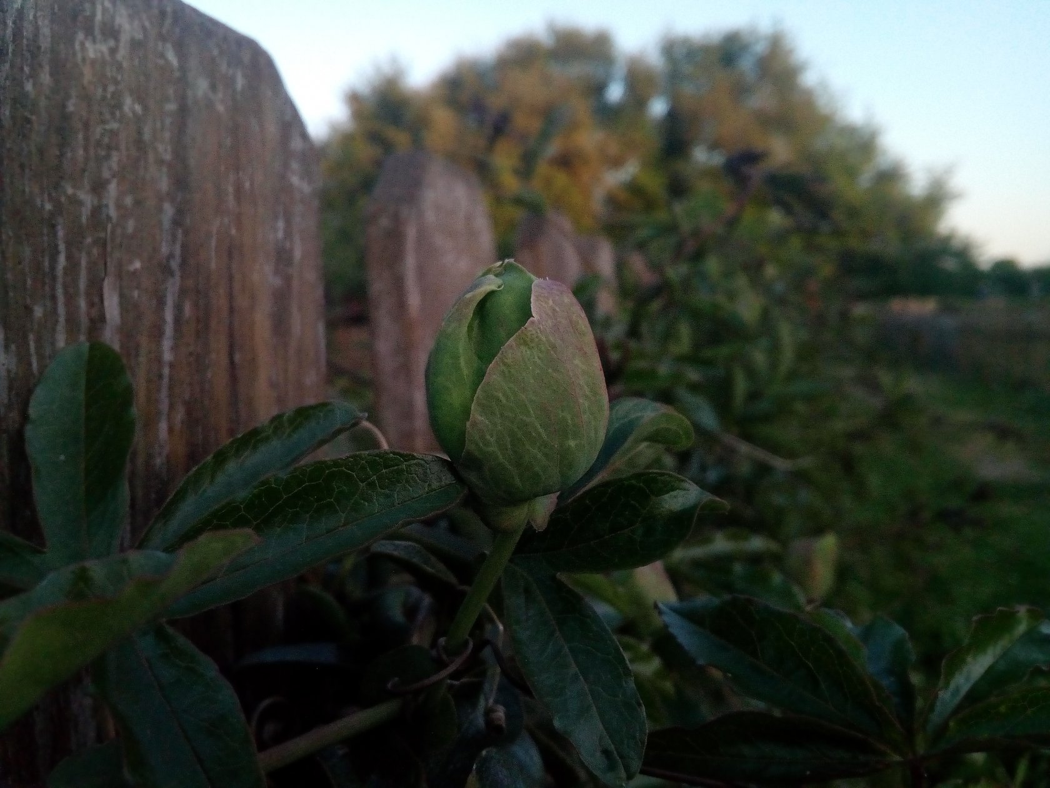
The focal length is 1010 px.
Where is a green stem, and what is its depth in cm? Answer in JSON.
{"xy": [329, 735], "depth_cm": 13.5}
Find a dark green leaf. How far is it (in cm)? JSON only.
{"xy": [322, 517], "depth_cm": 11.8}
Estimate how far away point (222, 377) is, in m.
0.166
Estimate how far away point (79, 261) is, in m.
0.146
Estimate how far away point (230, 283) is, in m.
0.168
